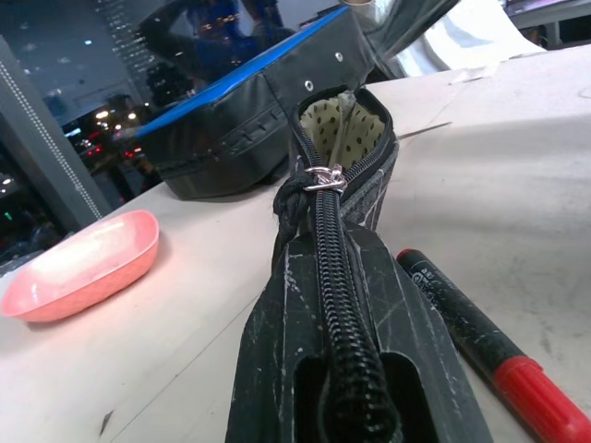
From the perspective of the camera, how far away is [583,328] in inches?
6.28

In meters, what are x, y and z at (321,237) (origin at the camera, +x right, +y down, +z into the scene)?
(0.005, 0.002, 0.074)

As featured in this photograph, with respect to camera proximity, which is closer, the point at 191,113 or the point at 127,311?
the point at 127,311

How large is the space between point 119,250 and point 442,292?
0.344 m

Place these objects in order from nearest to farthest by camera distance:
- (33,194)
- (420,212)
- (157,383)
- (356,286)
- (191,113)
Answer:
(356,286) → (157,383) → (420,212) → (191,113) → (33,194)

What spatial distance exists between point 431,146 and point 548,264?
217mm

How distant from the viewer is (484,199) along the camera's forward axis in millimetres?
266

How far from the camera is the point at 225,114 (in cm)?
38.0

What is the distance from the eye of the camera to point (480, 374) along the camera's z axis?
15.7cm

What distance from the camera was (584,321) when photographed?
0.531ft

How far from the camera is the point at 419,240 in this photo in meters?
0.249

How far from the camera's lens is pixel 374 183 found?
11.6cm

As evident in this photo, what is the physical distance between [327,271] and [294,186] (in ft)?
0.117

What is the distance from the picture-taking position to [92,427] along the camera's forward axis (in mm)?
208

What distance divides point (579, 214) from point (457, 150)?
14.9cm

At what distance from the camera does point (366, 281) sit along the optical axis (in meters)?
0.068

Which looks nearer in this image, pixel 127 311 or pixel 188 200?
pixel 127 311

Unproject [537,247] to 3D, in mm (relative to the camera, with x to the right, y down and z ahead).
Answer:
(140, 11, 207)

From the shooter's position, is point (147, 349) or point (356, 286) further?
point (147, 349)

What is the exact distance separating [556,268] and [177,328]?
0.789 ft

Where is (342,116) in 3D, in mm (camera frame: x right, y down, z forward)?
(21, -50, 161)

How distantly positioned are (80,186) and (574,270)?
2.839 feet

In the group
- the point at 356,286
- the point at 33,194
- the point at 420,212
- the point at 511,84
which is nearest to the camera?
the point at 356,286
